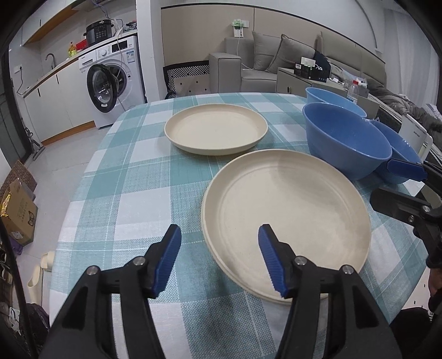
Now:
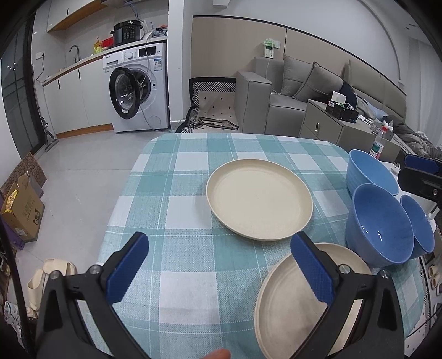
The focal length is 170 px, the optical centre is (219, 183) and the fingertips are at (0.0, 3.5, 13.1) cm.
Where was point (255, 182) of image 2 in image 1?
[213, 120]
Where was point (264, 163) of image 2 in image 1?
[221, 106]
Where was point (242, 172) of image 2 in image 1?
[201, 115]
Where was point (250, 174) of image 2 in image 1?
[209, 116]
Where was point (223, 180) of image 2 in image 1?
[182, 121]
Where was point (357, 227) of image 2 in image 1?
[316, 130]
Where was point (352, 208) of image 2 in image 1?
[307, 121]
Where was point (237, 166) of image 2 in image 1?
[196, 111]
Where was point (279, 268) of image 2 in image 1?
[229, 165]
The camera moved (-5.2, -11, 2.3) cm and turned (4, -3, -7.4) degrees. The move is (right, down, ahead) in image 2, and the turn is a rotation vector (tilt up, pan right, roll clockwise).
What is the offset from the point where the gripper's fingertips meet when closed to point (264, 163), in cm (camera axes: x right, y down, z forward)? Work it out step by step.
In image 1: (221, 106)
Lens distortion: too large to triangulate
Estimated depth ≈ 36.5 cm
Right of the camera ≈ 9.8 cm
Down from the camera ≈ -4.4 cm
From the fingertips = (right, down, depth) - fingertips = (9.8, -4.4, 36.5) - (0.0, 3.5, 13.1) = (9.8, -7.9, 23.4) cm
Between the fingers? no
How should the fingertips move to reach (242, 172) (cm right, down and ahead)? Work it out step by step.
In image 1: (201, 115)
Lens distortion: too large to triangulate
Estimated depth ≈ 35.6 cm
Right of the camera = (x - centre x) · depth / focal length = (242 - 219) · 35.6 / 170 = 4.8 cm
Down from the camera = (y - centre y) · depth / focal length = (172 - 183) · 35.6 / 170 = -2.3 cm
From the fingertips = (right, down, depth) - fingertips = (4.8, -2.3, 35.6) - (0.0, 3.5, 13.1) = (4.8, -5.8, 22.5) cm
Between the fingers? no
